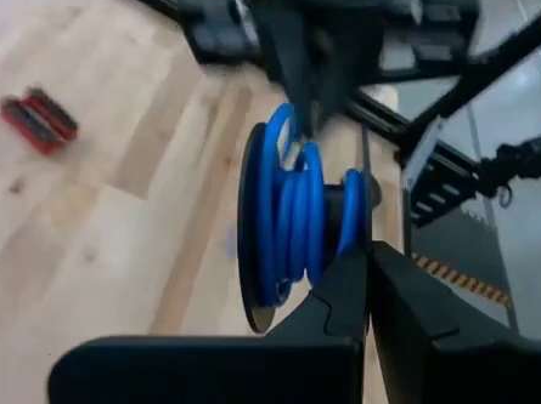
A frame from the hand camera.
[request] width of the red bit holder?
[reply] Somewhere near 4.7 cm.
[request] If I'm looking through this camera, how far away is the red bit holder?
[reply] It's 41.9 cm away.
